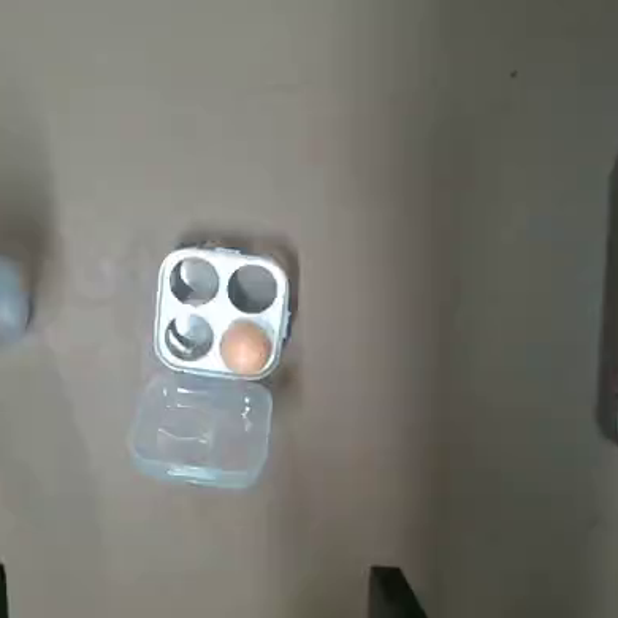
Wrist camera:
Would the horizontal pixel coordinate of the centre be larger than that of the egg carton at (213, 289)?
A: yes
B: no
A: yes

If you kept only the pixel columns with index below width / 2, would the egg carton at (213, 289) still be visible?
A: yes
B: no
A: yes

If a slot were just wide enough for the brown egg at (244, 347) to pass through, could the egg carton at (213, 289) pass through it too?
A: yes
B: no
B: no

